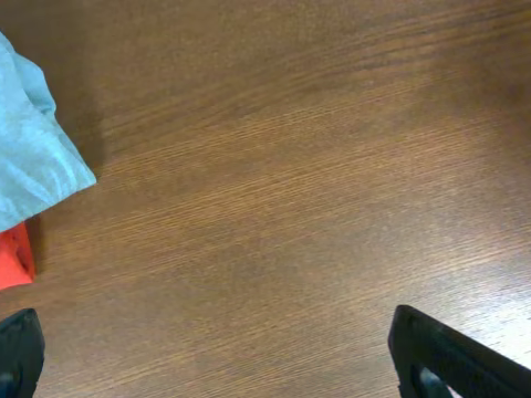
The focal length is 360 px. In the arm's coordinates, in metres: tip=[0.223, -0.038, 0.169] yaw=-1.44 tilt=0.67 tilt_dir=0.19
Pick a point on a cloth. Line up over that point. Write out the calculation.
Cloth: at (8, 270)
Spot straight below the gripper: (227, 294)
Error right in the picture: about -0.157 m
Error up in the picture: about 0.017 m
Picture right, in the arm's axes = (cos(yaw), sin(yaw)) = (cos(-1.44), sin(-1.44)) = (0.130, -0.991)
Picture up, in the arm's axes = (-sin(yaw), cos(yaw)) = (0.991, 0.130)
Move = error right * picture right + error up * picture up = -0.157 * (0.130, -0.991) + 0.017 * (0.991, 0.130) = (-0.004, 0.158) m
Goal = tip + move = (0.223, -0.038) + (-0.004, 0.158) = (0.219, 0.120) m
Distance to move = sqrt((-0.004)^2 + 0.158^2) = 0.158 m
Lined up already (within 0.02 m)? 0.158 >= 0.02, so no
